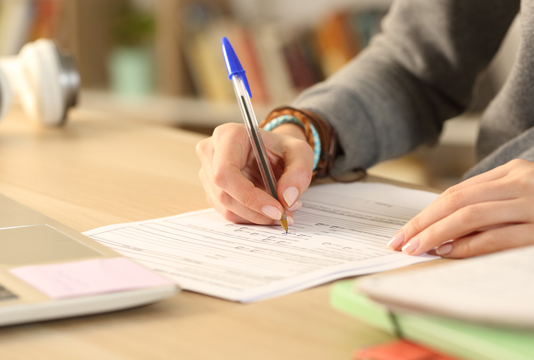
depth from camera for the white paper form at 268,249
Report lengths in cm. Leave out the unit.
56.4
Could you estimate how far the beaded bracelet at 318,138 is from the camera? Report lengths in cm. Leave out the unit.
73.6
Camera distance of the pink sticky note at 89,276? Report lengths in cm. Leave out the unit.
48.3
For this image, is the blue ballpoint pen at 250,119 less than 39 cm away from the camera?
No
